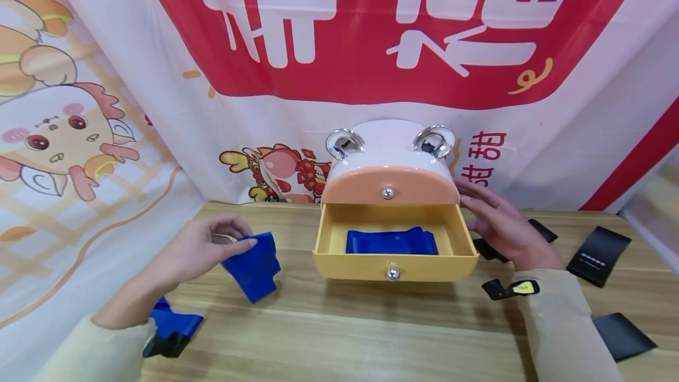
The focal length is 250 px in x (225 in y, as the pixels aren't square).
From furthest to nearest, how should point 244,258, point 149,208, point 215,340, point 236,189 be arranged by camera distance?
point 236,189
point 149,208
point 215,340
point 244,258

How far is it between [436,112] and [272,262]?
42.3 cm

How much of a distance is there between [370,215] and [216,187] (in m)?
0.422

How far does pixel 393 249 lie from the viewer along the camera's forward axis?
41.5 cm

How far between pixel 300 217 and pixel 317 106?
0.310 m

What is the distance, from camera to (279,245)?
576mm

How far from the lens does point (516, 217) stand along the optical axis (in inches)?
14.97

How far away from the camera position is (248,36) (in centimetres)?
40.6

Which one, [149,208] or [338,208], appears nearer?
[338,208]

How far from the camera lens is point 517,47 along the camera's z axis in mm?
375

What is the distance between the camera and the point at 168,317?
1.544 ft

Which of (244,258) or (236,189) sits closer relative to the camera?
(244,258)

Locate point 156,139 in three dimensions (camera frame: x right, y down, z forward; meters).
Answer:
(-0.434, -0.130, 0.588)

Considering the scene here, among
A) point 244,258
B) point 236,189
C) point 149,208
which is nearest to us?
point 244,258

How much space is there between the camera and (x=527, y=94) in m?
0.429

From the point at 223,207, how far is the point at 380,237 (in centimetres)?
48.9

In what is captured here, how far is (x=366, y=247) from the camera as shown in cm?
42.3

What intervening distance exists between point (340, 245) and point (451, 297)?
0.723 feet

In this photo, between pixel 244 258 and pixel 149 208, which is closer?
pixel 244 258

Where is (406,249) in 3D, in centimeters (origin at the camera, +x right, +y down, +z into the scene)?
(9.9, 10.6, 41.2)

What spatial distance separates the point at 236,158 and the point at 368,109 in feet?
1.184

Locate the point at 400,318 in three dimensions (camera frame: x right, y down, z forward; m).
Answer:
(0.094, 0.241, 0.433)

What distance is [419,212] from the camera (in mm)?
489
